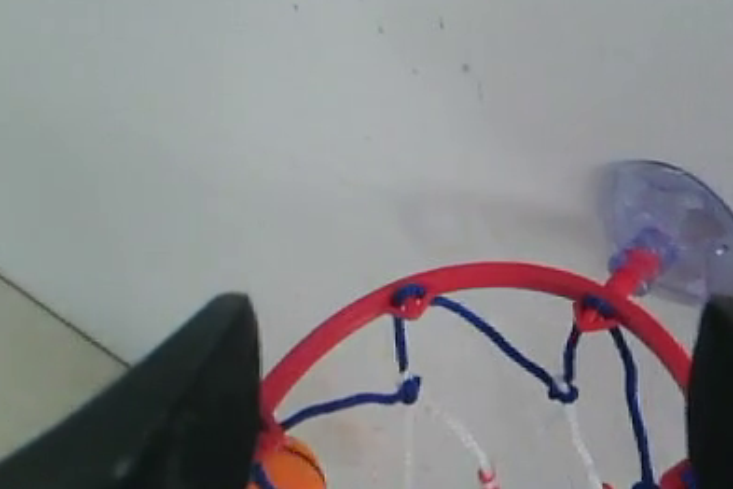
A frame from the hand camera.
1. Check whether the suction cup sits less than 8 cm away from the jaw tips. Write 1 for yes and 0 for no.
0
